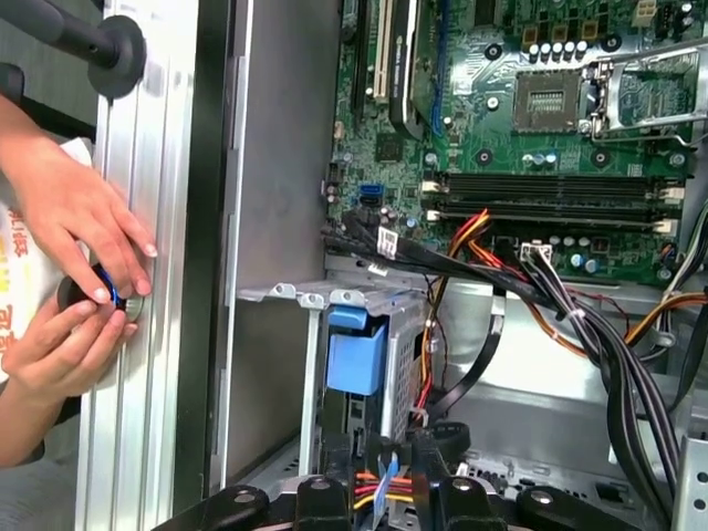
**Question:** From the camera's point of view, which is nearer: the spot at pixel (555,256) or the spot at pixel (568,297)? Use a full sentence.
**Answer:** Of the spot at pixel (555,256) and the spot at pixel (568,297), the shallower in depth is the spot at pixel (568,297).

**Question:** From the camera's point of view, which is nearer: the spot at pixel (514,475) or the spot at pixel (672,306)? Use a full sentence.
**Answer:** Of the spot at pixel (514,475) and the spot at pixel (672,306), the shallower in depth is the spot at pixel (672,306).

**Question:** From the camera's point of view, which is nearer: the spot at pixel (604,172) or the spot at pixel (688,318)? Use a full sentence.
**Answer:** Of the spot at pixel (604,172) and the spot at pixel (688,318), the shallower in depth is the spot at pixel (688,318).

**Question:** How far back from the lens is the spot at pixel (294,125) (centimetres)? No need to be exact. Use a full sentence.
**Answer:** Relative to the camera, the spot at pixel (294,125) sits at a depth of 30 cm.

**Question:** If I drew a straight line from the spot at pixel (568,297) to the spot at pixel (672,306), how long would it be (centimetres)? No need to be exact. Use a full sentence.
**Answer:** In the real scene, the spot at pixel (568,297) and the spot at pixel (672,306) are separated by 7 cm, point to point.

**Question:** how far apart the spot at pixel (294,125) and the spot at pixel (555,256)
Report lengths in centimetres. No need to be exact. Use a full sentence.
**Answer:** In the real scene, the spot at pixel (294,125) and the spot at pixel (555,256) are separated by 20 cm, point to point.

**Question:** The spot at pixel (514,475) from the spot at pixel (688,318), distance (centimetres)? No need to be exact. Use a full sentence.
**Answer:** As the crow flies, the spot at pixel (514,475) to the spot at pixel (688,318) is 16 cm.

